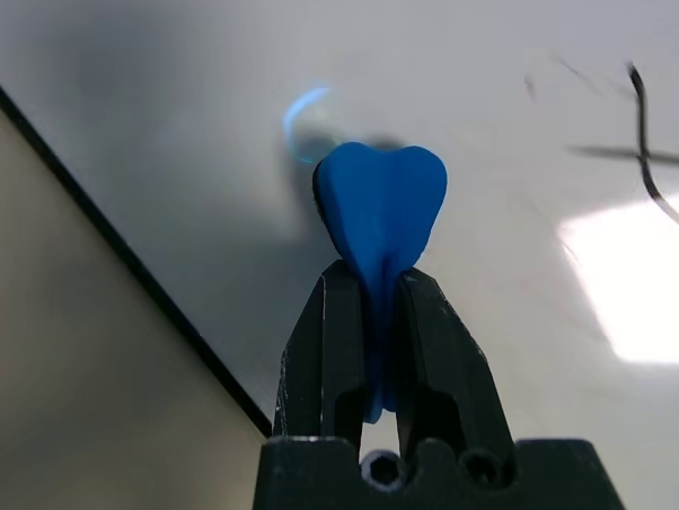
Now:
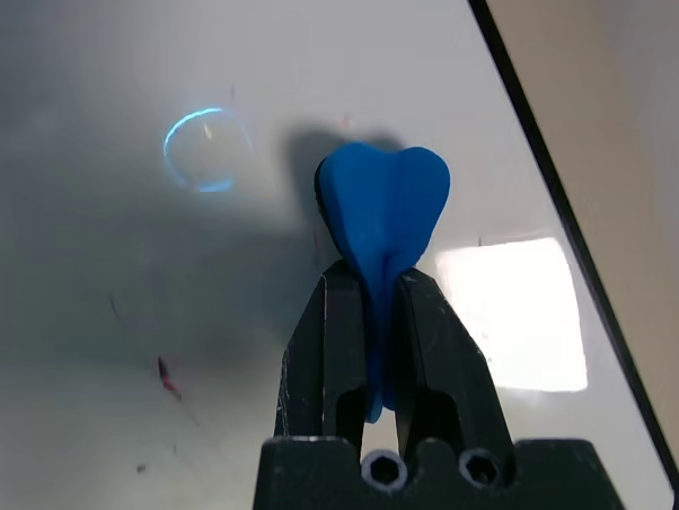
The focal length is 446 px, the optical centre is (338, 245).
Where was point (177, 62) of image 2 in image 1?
out of view
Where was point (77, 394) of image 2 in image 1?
[275, 229]
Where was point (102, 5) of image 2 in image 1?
out of view
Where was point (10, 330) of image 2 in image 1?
[211, 169]
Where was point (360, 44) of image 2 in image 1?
out of view
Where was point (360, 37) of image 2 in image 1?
out of view
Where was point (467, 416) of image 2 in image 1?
on the gripper
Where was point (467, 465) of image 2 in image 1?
on the gripper
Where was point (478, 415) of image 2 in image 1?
on the gripper
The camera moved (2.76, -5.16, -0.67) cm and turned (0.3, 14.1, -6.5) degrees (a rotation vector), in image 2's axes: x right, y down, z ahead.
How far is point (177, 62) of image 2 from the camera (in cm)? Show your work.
Same point in image 1: out of view, so can't triangulate
Depth ~ 12.1 cm
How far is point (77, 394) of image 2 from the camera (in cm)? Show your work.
Same point in image 1: (275, 229)
Lens distortion: small
Without the rotation = (275, 229) rotated by (-0.3, -14.1, 6.5) degrees = (159, 216)
Disparity in y = 216 - 394 = -178 px
Pixels from centre = 216 - 245 = -29 px
Depth = (focal length * move down - pixels from centre * move ahead) / disparity = (446 * (-5.16) - (-29) * (-0.67)) / (-178) = (-2301.36 - 19.43) / (-178) = -2320.79 / (-178) = 13.0 cm
